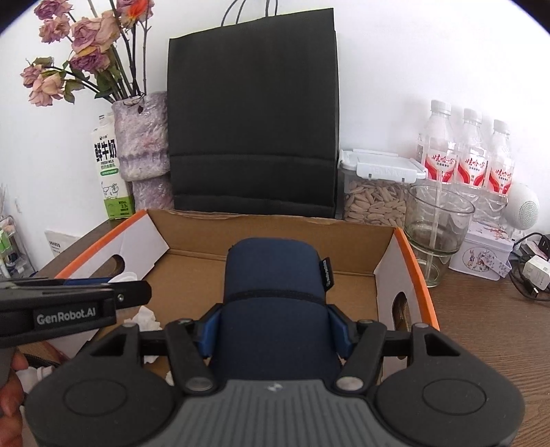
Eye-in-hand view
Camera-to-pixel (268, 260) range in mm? 142
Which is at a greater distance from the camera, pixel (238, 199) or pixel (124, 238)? pixel (238, 199)
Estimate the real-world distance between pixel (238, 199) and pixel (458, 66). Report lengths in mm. 426
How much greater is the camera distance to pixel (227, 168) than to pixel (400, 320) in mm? 150
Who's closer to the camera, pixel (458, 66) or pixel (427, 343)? pixel (427, 343)
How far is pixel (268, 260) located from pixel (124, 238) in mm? 228
